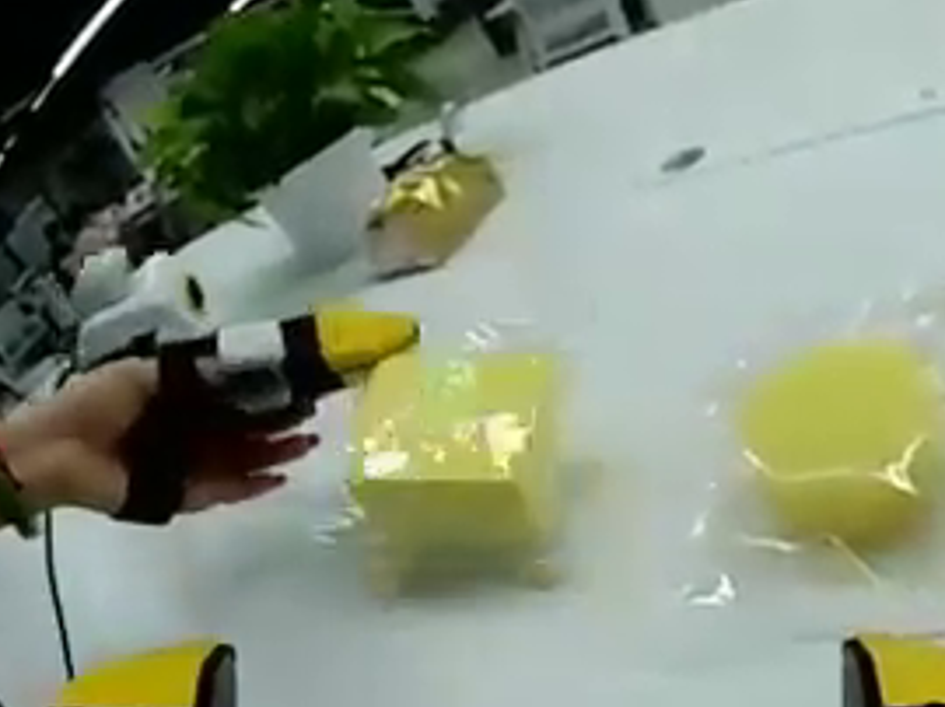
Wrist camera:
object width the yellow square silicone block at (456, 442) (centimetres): 8.8
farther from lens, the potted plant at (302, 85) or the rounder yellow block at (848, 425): potted plant
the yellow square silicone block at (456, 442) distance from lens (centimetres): 30.1
